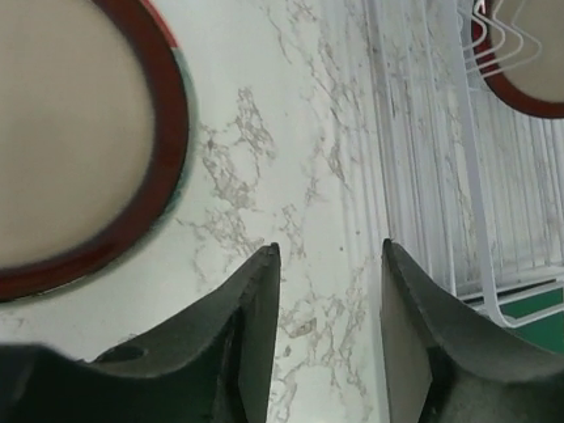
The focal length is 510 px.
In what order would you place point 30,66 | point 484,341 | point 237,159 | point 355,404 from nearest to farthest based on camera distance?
point 484,341, point 30,66, point 237,159, point 355,404

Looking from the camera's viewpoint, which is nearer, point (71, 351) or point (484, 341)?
point (484, 341)

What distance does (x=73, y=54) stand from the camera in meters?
0.307

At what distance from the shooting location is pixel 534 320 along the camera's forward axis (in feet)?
1.537

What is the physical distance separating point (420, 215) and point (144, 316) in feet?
0.865

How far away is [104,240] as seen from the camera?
0.952ft

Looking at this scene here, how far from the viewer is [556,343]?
21.16 inches

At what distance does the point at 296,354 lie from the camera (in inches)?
15.20

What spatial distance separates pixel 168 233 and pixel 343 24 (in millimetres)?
245

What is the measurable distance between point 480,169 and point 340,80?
0.195 metres

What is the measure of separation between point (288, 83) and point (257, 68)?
0.096 feet

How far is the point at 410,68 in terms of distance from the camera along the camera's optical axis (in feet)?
1.606

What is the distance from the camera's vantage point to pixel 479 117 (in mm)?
540

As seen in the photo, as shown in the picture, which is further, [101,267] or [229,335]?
[101,267]

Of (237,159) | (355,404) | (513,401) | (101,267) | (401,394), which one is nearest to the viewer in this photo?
(513,401)

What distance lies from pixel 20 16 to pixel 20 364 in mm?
317

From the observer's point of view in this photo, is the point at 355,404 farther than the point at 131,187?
Yes

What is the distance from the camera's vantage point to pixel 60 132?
0.988 feet

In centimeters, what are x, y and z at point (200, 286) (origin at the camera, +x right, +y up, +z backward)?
(-5.3, -5.0, -35.3)

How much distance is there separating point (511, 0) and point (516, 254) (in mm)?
270

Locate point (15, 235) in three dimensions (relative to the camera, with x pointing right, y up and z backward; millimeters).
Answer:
(-139, -12, -284)

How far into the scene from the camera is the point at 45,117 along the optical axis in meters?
0.301

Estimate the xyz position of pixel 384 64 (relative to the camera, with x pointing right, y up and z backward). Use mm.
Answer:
(96, 138, -470)
